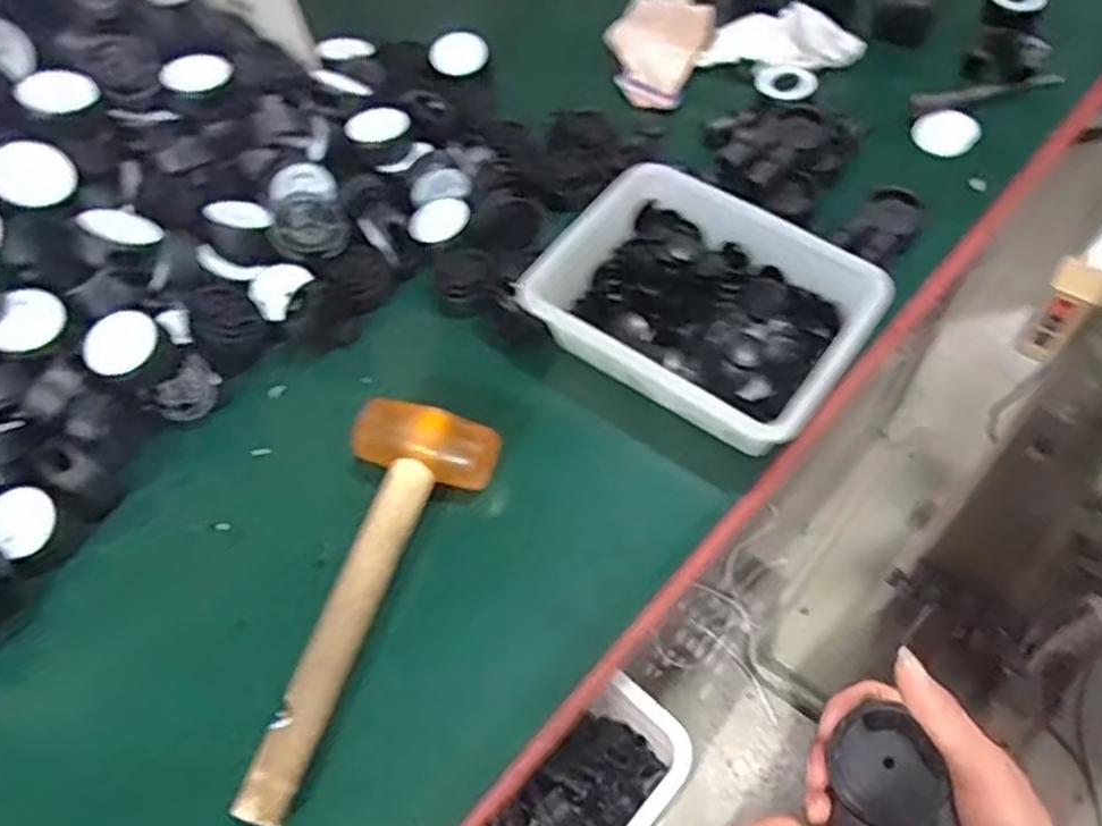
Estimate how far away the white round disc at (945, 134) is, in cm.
77.3
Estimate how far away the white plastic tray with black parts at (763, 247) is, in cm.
63.1
